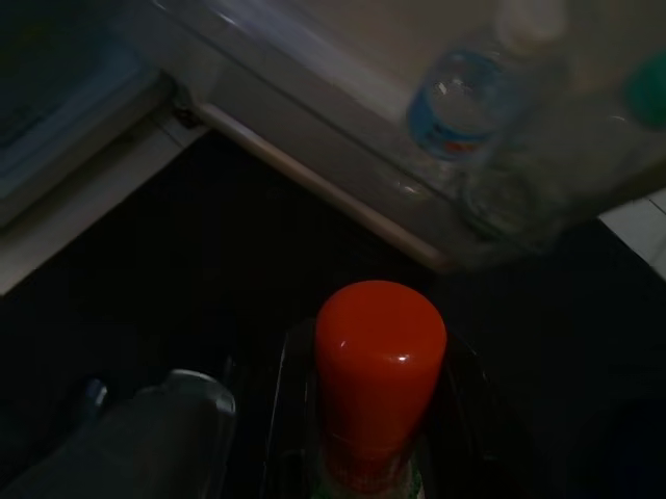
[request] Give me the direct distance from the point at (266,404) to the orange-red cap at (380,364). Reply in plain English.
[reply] Roughly 20mm in a straight line.
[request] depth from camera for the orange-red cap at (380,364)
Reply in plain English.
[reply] I'd estimate 70mm.
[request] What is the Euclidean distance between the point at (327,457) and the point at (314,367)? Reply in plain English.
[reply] About 26mm apart.
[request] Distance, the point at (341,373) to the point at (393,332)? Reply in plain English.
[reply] approx 11mm
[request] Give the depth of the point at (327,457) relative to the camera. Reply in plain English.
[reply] About 90mm.
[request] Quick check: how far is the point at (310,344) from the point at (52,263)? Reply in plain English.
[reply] My estimate is 590mm.
